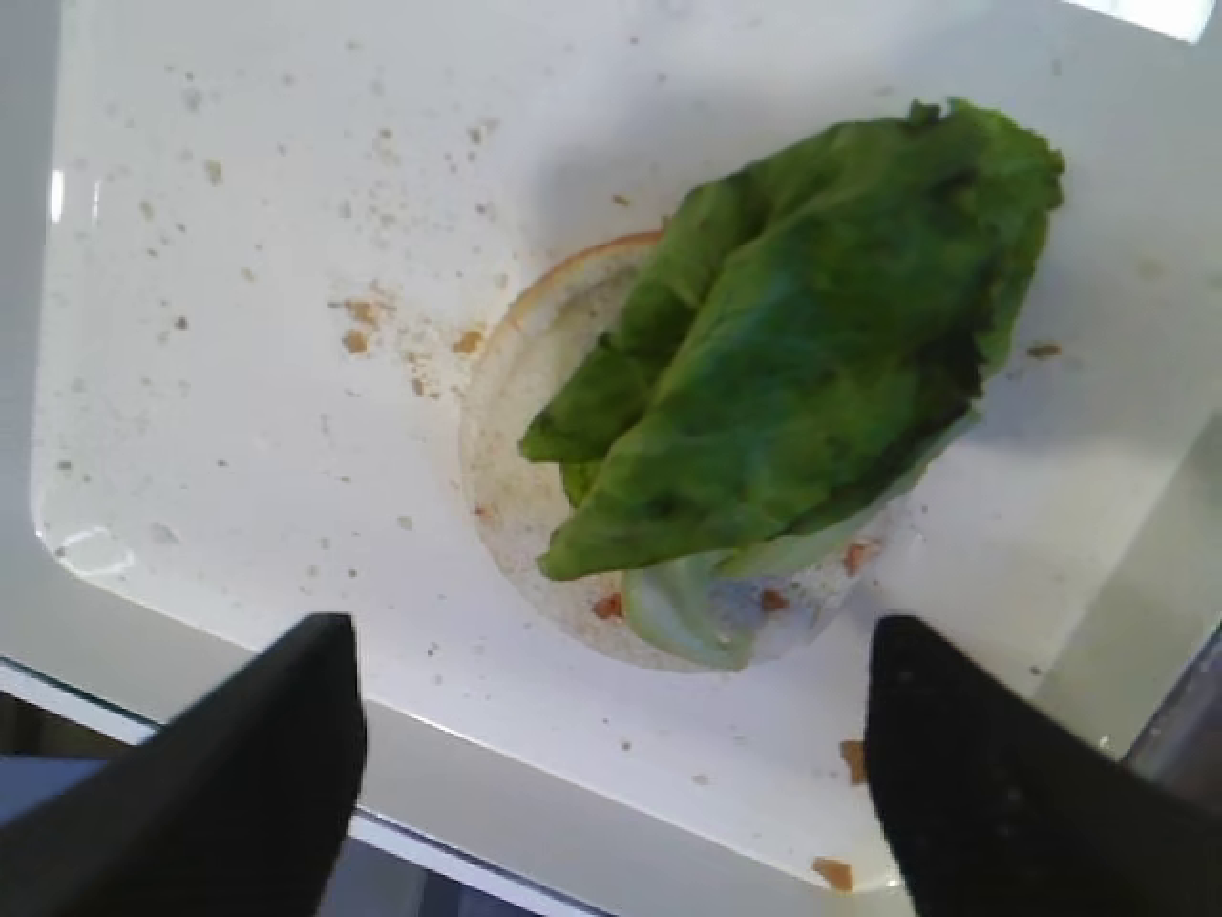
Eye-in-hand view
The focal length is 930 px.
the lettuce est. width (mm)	57
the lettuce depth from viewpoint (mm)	148
